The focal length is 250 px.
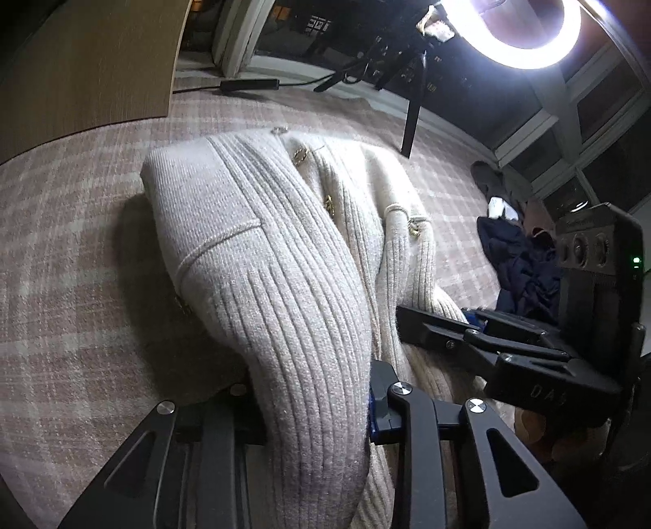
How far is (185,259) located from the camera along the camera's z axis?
0.086 meters

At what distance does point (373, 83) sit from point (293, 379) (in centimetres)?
49.1

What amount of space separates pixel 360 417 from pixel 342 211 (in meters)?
0.111

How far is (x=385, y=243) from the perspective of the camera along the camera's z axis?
15.4 centimetres

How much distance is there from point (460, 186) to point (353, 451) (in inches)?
18.39

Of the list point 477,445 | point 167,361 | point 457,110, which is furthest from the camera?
point 457,110

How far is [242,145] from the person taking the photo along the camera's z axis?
123 millimetres

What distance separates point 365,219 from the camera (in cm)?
14.9

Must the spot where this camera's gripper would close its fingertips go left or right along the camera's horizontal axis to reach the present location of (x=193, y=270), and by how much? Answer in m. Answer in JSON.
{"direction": "left", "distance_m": 0.048}

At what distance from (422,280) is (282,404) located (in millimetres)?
108

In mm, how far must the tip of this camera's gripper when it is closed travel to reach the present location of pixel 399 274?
58

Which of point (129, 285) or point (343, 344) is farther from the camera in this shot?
point (129, 285)

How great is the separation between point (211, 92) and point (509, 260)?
1.610 feet

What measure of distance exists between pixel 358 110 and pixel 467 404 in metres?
0.418

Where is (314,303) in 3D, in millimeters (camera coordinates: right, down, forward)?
(-2, 10, 83)

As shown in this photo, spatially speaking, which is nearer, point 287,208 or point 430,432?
point 430,432

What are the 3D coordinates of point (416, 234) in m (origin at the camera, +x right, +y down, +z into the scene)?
(0.065, -0.027, 0.161)

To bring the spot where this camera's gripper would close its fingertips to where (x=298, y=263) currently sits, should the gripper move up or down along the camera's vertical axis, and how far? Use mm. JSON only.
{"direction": "up", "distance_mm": 38}

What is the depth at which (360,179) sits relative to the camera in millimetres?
167

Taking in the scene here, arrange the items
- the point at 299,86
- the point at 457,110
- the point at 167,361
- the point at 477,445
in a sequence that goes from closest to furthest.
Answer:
the point at 477,445, the point at 167,361, the point at 299,86, the point at 457,110

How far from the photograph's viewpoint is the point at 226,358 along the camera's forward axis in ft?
0.453

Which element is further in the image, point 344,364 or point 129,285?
point 129,285

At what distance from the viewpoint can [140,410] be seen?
0.330 ft

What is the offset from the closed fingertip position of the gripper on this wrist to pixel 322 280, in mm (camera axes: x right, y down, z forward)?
(1, -33, -42)

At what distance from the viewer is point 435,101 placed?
0.439m

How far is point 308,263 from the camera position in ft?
0.299

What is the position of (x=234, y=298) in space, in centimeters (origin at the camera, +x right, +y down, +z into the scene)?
(-3.0, 0.8, 8.2)
